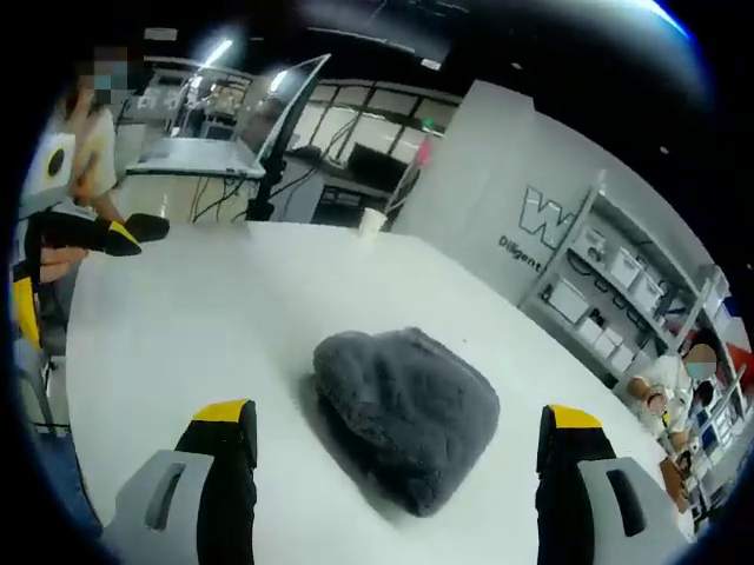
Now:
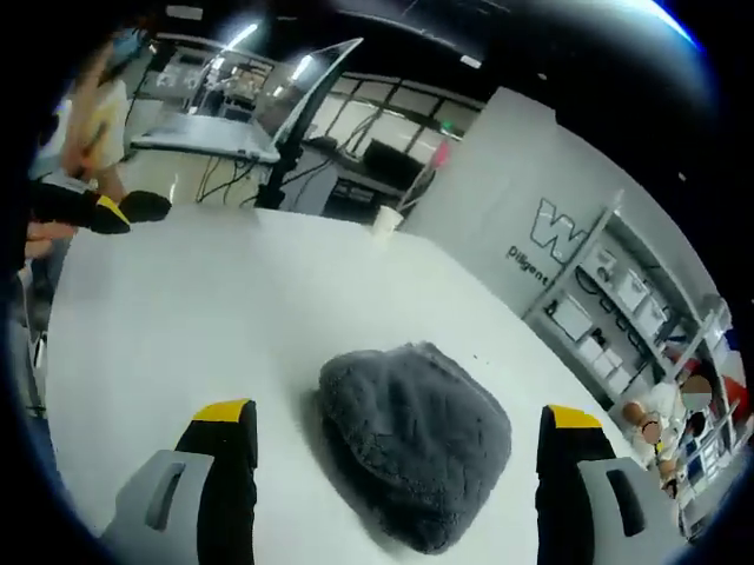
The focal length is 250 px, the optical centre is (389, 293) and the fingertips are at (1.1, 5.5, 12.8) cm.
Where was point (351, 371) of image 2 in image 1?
[339, 351]
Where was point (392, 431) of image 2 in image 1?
[378, 401]
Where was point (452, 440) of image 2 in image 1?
[433, 407]
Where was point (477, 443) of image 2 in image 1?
[457, 408]
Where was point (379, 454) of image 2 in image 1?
[366, 419]
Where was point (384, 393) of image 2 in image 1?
[371, 371]
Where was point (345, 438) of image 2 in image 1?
[336, 408]
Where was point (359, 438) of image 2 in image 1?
[349, 407]
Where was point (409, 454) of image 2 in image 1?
[393, 419]
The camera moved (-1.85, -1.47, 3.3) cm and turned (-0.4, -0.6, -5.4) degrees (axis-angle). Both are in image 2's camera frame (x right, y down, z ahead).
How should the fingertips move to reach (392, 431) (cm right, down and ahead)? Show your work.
Same point in image 1: (378, 401)
Lens distortion: too large to triangulate
Depth by eye ≈ 16.7 cm
Right of the camera ≈ 0.3 cm
Down from the camera ≈ 10.4 cm
Offset = (right, down, depth) - fingertips = (0.3, 10.4, 16.7) - (1.1, 5.5, 12.8) = (-0.8, 4.9, 3.9) cm
If I closed now, would that point be between the fingertips? no
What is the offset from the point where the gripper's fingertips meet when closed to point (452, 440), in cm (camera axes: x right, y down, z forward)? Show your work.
Same point in image 1: (433, 407)
Lens distortion: too large to triangulate
Depth by eye ≈ 17.0 cm
Right of the camera ≈ 5.1 cm
Down from the camera ≈ 11.8 cm
Offset = (right, down, depth) - fingertips = (5.1, 11.8, 17.0) - (1.1, 5.5, 12.8) = (4.0, 6.3, 4.2) cm
If I closed now, would that point be between the fingertips? no
